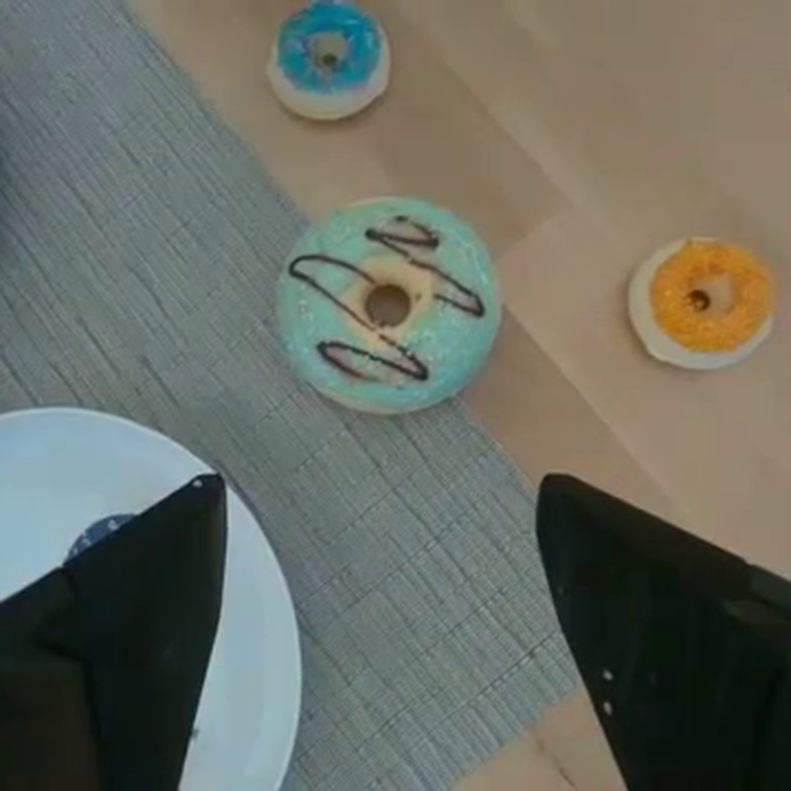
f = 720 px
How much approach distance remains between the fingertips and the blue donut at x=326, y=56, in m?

About 0.224 m, forward only.

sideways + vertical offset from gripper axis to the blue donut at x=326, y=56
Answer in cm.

Move the gripper 1.2 cm left and 8.4 cm up.

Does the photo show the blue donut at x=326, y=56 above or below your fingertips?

The blue donut at x=326, y=56 appears above the fingertips in the photo.

